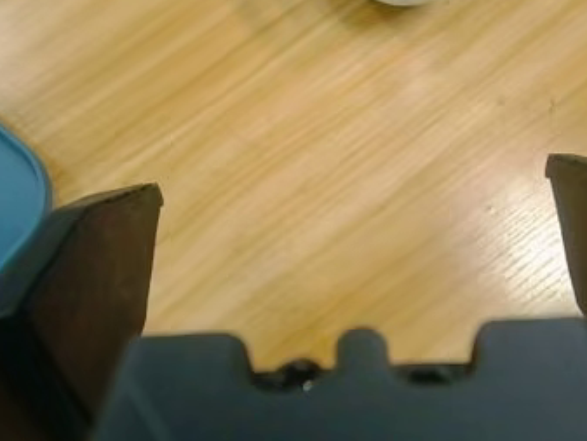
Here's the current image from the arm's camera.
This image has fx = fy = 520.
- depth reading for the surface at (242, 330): 0.252 meters
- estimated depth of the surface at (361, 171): 0.260 meters
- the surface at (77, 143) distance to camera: 0.275 meters
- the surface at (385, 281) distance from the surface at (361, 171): 0.057 meters
